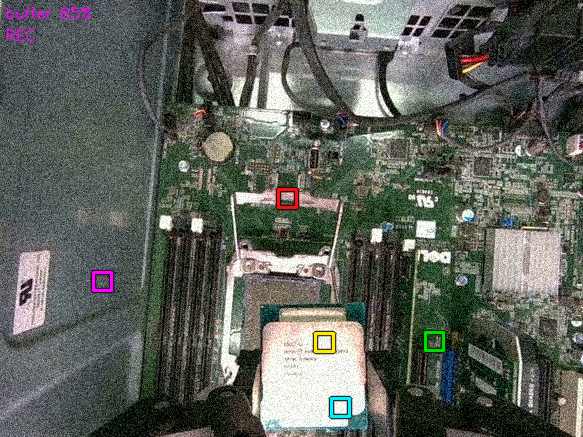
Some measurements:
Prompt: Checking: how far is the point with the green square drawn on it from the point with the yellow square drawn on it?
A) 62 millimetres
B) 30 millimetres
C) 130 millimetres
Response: C

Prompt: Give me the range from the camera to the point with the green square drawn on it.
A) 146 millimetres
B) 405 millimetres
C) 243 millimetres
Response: C

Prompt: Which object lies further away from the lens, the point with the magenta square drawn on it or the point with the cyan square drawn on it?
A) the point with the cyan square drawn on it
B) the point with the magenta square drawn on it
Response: B

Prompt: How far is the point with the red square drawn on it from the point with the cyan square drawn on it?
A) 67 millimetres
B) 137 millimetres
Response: B

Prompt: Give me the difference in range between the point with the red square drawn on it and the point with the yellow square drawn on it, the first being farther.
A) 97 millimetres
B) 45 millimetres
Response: A

